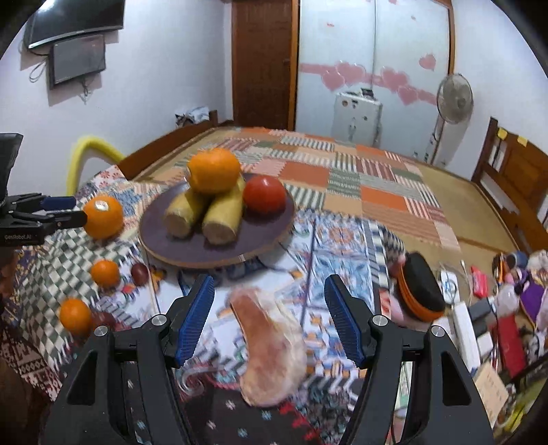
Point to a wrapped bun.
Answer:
(271,345)

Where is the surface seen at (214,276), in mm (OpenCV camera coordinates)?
(-53, 49, 203)

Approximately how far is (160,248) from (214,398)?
0.510ft

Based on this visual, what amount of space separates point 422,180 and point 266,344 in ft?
3.530

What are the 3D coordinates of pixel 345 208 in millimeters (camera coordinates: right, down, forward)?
(236, -56, 617)

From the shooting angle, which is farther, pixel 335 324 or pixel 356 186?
pixel 356 186

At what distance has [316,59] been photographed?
1462mm

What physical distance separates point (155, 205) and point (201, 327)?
0.738 feet

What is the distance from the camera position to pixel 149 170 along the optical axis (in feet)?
2.712

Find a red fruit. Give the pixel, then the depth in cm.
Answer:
(264, 194), 23.8 cm

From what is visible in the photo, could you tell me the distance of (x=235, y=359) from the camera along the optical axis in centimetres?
14.0

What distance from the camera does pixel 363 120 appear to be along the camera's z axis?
4.492 ft

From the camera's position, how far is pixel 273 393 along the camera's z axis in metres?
0.108

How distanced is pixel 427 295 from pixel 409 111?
1991 millimetres

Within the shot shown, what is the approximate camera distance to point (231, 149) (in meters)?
0.983

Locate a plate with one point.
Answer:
(260, 251)

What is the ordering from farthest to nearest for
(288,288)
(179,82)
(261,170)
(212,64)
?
(212,64) > (179,82) > (261,170) > (288,288)

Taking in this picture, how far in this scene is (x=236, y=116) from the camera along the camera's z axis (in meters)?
2.638

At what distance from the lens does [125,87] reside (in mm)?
1011

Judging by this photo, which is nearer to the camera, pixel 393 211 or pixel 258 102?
pixel 393 211
